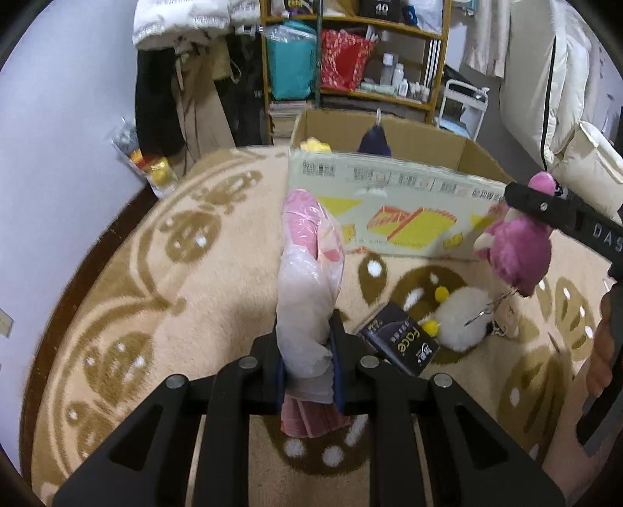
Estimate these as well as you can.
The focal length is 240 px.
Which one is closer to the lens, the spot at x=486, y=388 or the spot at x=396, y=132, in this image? spot at x=486, y=388
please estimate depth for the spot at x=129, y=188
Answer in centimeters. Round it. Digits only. 88
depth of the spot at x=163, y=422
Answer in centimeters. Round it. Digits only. 4
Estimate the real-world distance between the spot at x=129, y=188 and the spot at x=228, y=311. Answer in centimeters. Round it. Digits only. 109
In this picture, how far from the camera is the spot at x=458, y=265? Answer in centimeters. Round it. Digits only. 25
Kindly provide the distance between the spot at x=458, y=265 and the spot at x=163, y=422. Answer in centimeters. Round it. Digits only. 31
